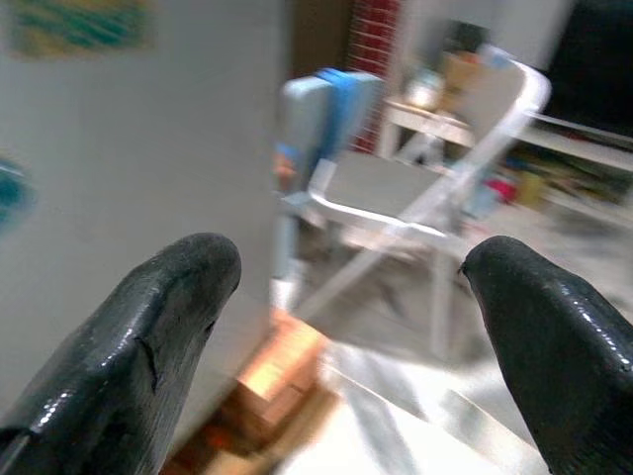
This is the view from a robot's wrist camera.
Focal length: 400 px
Depth estimate for the spot at <327, 450>, please. Tell me briefly.
That's 88.7 centimeters.

What's the range from the camera to the spot at <102, 321>? Tell me briefly.
The spot at <102, 321> sits about 6.2 centimeters away.

Say how far the spot at <21, 14> is from the spot at <596, 390>. Tell me briefly.
About 30.7 centimeters, straight-line.

I want to know how far the spot at <21, 14> is from the camera. Tell me briefly.
The depth is 22.7 centimeters.

Could you estimate how far the spot at <297, 401> is from the camera? Tell me briefly.
The camera is 80.6 centimeters from the spot at <297, 401>.

Quick one: depth of the spot at <596, 390>? Tell me briefly.
Roughly 6.0 centimeters.

The spot at <590, 413> — depth? Tell me briefly.
Roughly 6.1 centimeters.

how far is it the spot at <297, 401> to the spot at <327, 450>
Tell me briefly.
Around 17.8 centimeters.

